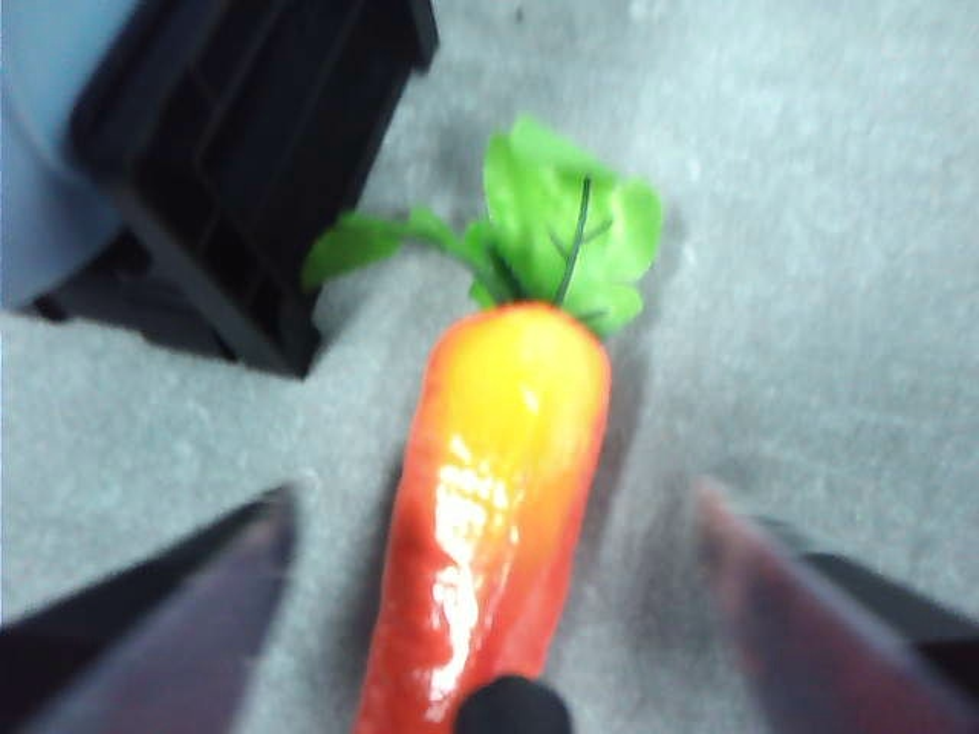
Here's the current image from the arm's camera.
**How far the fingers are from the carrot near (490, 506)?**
It measures 0.4 inches.

